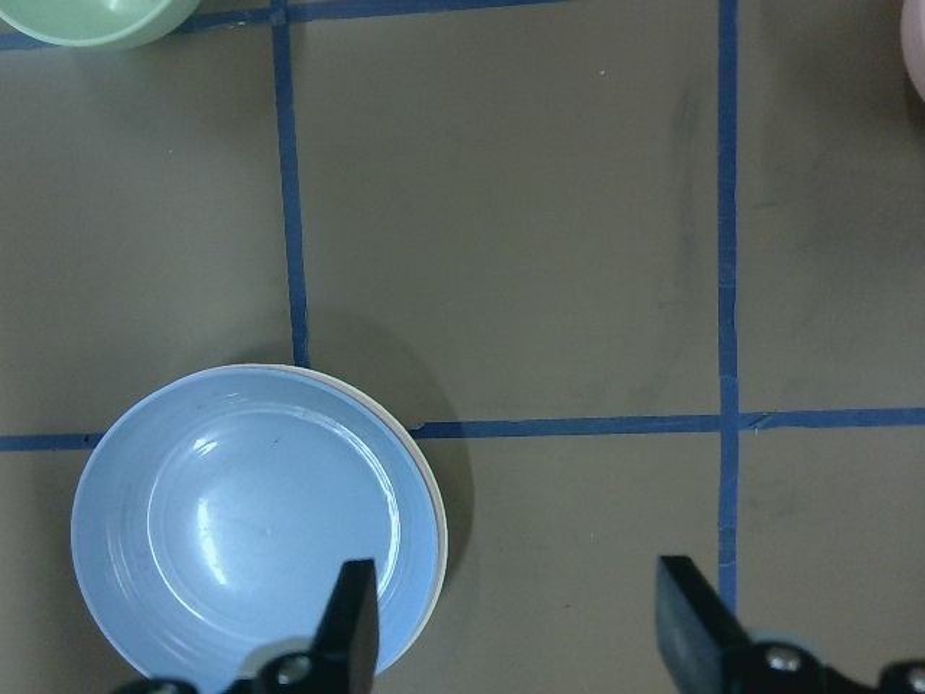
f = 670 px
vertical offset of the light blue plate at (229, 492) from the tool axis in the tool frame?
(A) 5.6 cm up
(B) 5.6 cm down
B
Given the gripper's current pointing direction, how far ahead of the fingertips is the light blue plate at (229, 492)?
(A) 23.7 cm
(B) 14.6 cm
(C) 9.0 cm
A
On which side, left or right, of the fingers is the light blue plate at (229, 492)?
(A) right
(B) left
B
